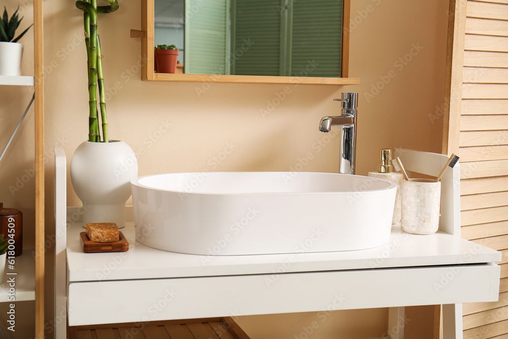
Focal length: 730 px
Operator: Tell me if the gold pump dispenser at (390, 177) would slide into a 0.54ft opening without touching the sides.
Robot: Yes
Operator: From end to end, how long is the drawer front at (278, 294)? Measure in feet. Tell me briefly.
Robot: Around 2.6ft, longest side.
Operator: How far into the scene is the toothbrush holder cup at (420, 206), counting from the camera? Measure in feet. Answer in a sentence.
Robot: The toothbrush holder cup at (420, 206) sits about 5.1ft away.
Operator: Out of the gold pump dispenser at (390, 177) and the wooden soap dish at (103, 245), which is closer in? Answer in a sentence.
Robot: The wooden soap dish is the nearer one.
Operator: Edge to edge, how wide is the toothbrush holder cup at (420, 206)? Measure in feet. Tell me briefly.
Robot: Around 0.3ft across.
